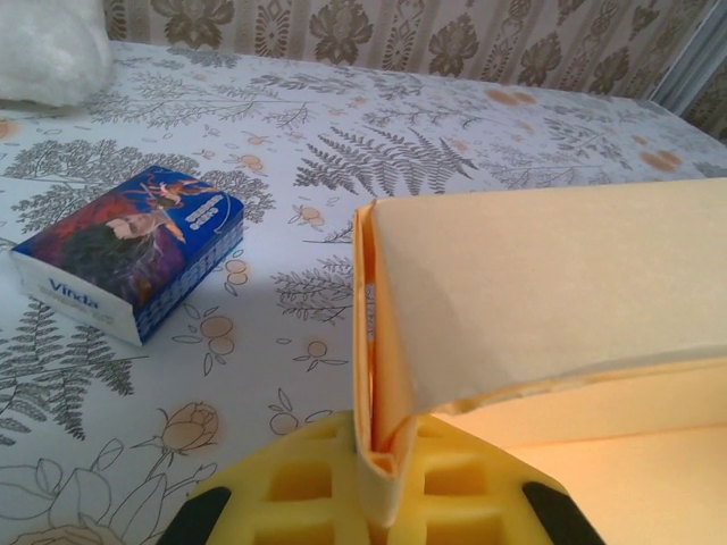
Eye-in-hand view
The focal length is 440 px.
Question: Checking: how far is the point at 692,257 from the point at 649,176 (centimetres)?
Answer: Straight line: 45.6 centimetres.

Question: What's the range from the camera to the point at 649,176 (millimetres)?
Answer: 438 millimetres or so.

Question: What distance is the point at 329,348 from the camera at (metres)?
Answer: Looks like 0.192 metres.

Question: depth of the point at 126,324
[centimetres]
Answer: Close to 15.9 centimetres.

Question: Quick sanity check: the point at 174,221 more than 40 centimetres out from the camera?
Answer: no

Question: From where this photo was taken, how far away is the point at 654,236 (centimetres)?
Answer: About 6.3 centimetres from the camera.

